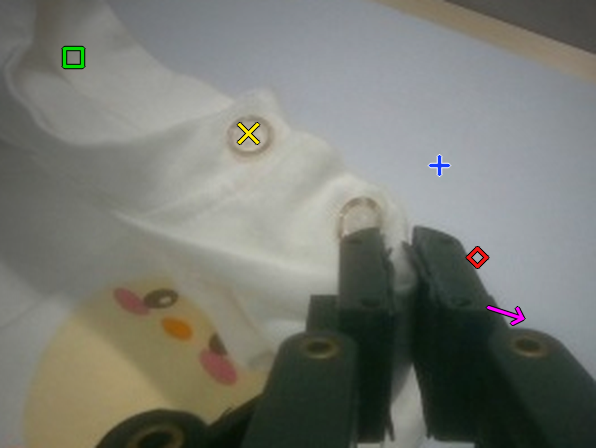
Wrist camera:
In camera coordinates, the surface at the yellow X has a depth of 126 mm.
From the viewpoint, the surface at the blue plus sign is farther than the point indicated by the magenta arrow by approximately 64 mm.
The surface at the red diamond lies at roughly 211 mm from the camera.
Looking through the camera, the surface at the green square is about 161 mm away.
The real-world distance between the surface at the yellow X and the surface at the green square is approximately 73 mm.
